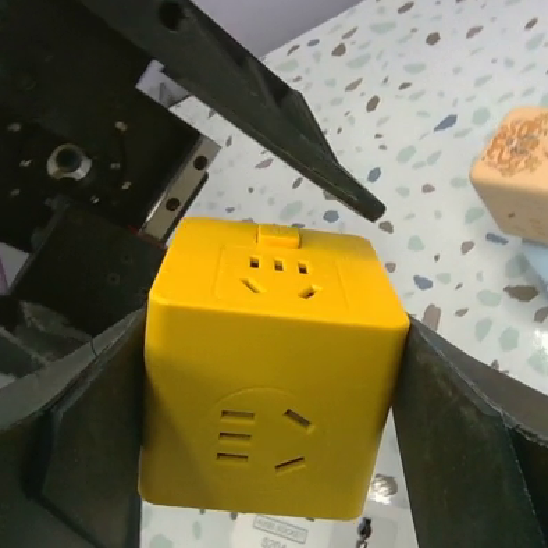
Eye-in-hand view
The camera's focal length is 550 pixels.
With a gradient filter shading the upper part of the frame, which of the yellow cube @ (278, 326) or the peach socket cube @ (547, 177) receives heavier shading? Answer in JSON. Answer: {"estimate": "the peach socket cube"}
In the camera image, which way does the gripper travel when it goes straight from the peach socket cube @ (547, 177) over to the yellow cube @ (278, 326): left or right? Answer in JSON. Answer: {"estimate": "left"}
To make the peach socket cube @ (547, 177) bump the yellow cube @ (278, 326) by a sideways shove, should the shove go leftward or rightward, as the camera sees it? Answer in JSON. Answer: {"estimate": "leftward"}
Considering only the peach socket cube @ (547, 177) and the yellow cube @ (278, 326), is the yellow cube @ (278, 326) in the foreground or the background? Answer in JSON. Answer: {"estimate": "the foreground"}
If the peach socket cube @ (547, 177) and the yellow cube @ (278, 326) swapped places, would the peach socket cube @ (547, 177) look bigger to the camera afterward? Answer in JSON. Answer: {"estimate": "yes"}
